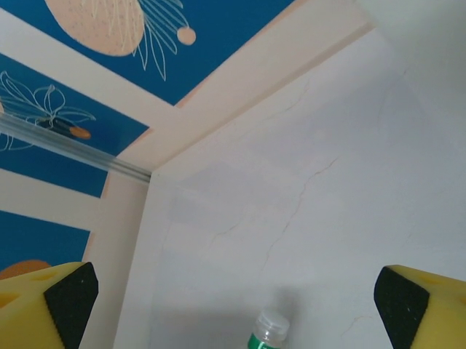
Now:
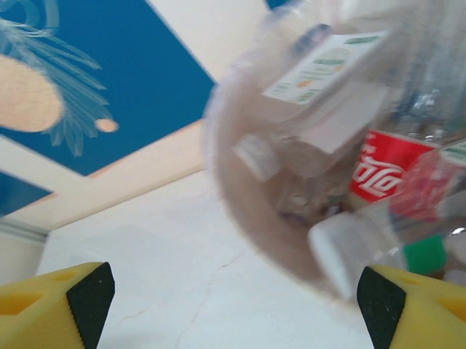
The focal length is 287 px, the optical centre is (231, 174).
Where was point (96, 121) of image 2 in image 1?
[177, 32]
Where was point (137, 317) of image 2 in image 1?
[229, 233]
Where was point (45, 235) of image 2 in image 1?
[149, 175]
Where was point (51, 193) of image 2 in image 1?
[148, 128]
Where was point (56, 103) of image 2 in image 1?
[140, 14]
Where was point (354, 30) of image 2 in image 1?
out of view
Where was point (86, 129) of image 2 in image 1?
[169, 43]
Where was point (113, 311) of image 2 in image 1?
[207, 230]
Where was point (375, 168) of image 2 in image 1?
out of view
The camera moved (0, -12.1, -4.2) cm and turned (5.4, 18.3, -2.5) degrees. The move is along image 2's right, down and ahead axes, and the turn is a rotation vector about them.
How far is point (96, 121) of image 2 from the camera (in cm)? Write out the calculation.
Same point in image 1: (177, 32)
Lens distortion: small
With the camera's turn undone = (177, 32) rotated by (-5.4, -18.3, 2.5) degrees = (84, 46)
Parallax in y = 46 − 121 = -75 px
Pixels from centre = 46 − 174 = -128 px
Depth = (focal length × move down − pixels from centre × move ahead) ÷ parallax = (287 × (-12.1) − (-128) × (-4.2)) ÷ (-75) = (-3472.7 − 537.6) ÷ (-75) = -4010.3 ÷ (-75) = 53.5 cm
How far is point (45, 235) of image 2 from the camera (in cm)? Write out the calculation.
Same point in image 1: (149, 175)
Lens distortion: small
With the camera's turn undone = (149, 175) rotated by (-5.4, -18.3, 2.5) degrees = (34, 198)
Parallax in y = 198 − 235 = -37 px
Pixels from centre = 198 − 174 = 24 px
Depth = (focal length × move down − pixels from centre × move ahead) ÷ parallax = (287 × (-12.1) − 24 × (-4.2)) ÷ (-37) = (-3472.7 − (-100.8)) ÷ (-37) = -3371.9 ÷ (-37) = 91.1 cm
